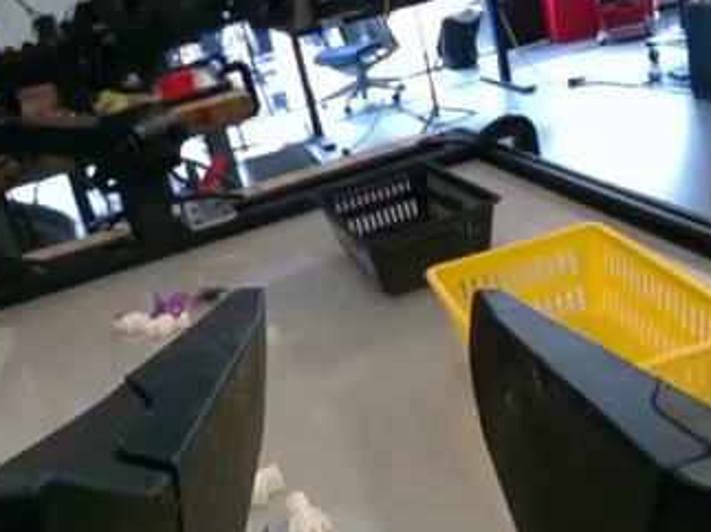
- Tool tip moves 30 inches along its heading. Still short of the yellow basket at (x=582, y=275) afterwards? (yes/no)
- No.
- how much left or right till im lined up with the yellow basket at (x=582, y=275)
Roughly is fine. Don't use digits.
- Six inches right.
